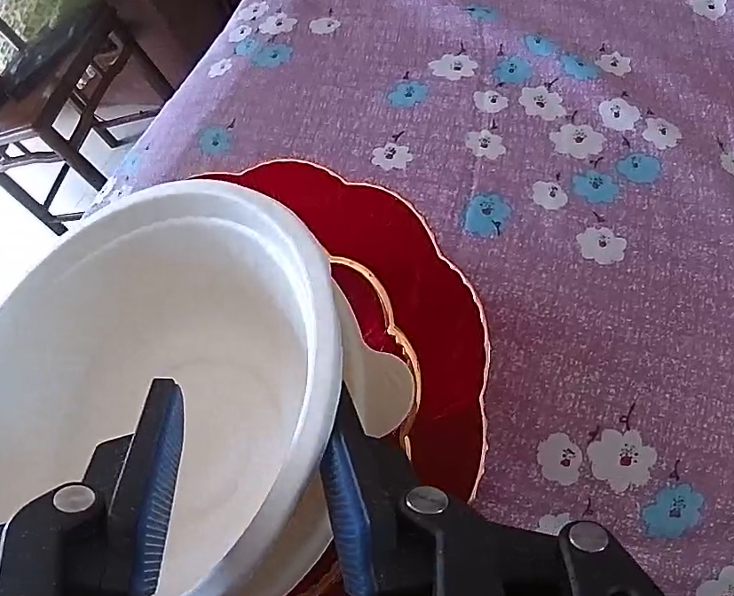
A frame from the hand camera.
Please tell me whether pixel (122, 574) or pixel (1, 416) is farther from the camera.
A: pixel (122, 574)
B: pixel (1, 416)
B
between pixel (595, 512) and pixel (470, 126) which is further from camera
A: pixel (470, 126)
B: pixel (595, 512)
A
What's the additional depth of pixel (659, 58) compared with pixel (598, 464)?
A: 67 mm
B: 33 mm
A
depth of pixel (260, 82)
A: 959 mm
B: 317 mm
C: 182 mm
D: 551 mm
B
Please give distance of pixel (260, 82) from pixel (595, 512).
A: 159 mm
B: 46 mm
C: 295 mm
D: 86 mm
C
